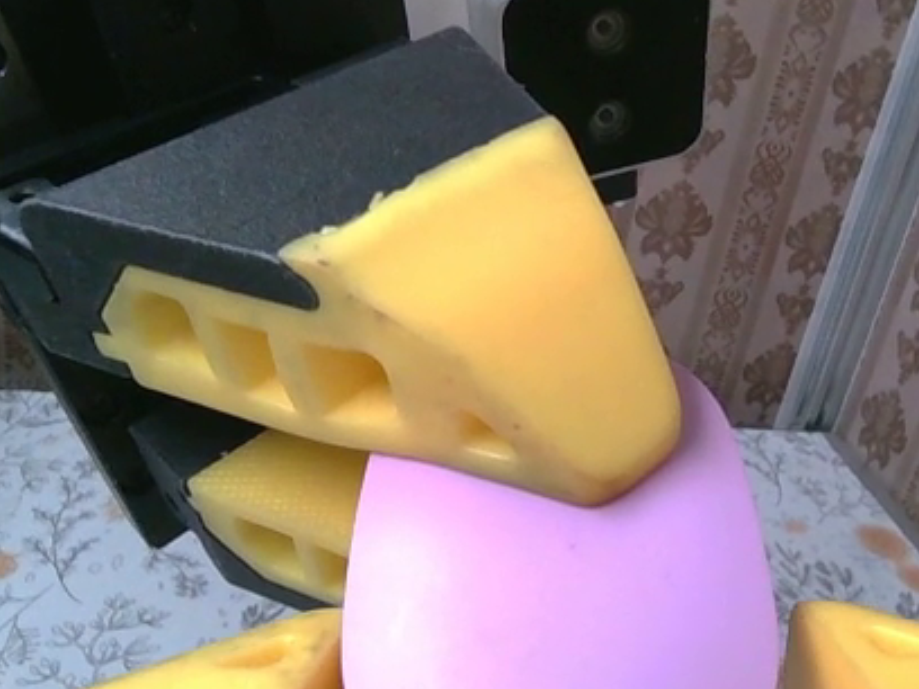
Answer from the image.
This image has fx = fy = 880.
My fingers vs the case located at x=564, y=654: how far apart, left to right, in cm? Tell me briefly. 0.2 cm left, approximately.
What's the depth of the case located at x=564, y=654 in this frame, in cm? Tell me briefly. I'd say 7.5 cm.
